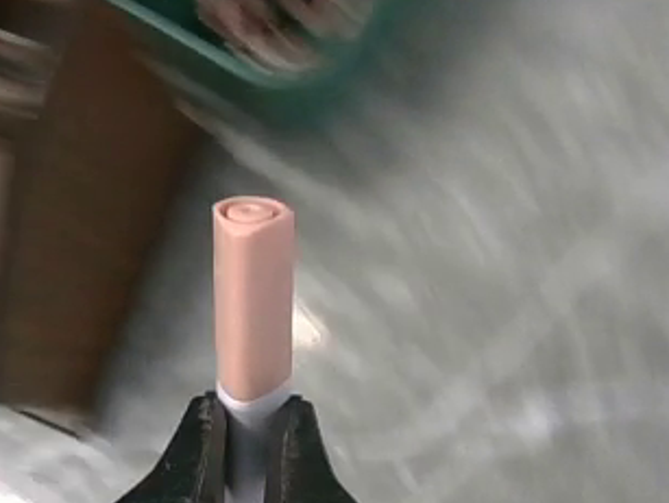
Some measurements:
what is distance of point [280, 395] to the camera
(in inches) It's 5.4 in away.
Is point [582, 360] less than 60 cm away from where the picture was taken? yep
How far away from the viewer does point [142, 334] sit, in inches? Approximately 14.2 in.
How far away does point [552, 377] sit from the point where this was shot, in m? It's 0.340 m away.
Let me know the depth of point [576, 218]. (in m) Depth: 0.352 m.
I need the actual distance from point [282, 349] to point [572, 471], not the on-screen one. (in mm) Roughly 231 mm.
